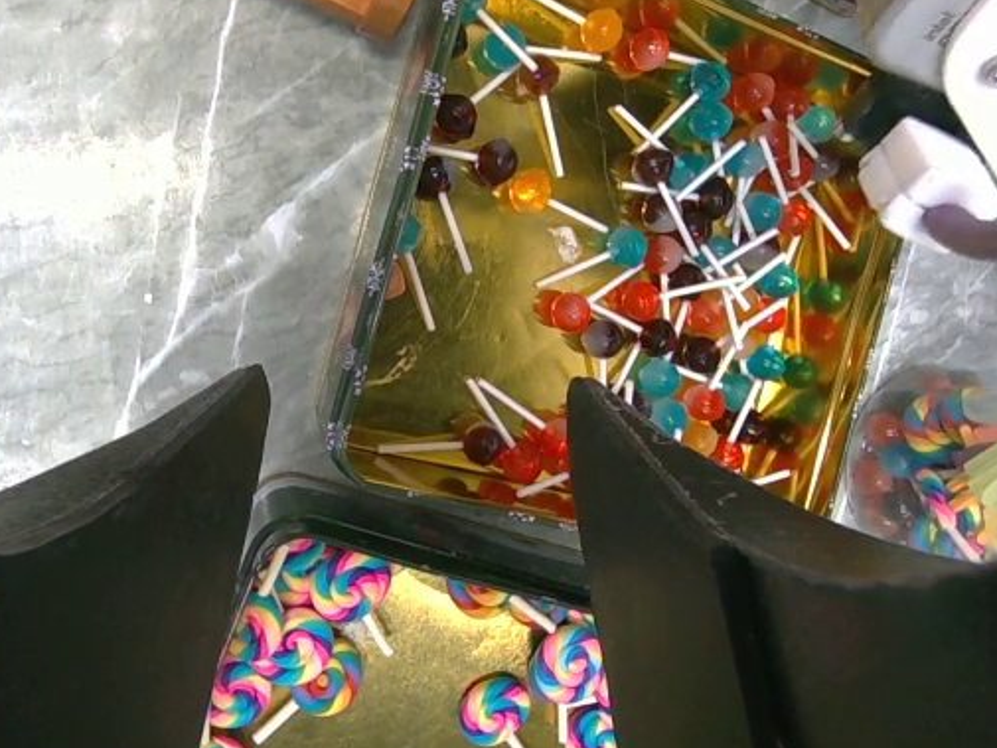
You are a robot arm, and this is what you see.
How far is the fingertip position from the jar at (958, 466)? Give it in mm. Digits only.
241
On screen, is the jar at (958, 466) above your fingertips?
no
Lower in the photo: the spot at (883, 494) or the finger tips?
the spot at (883, 494)
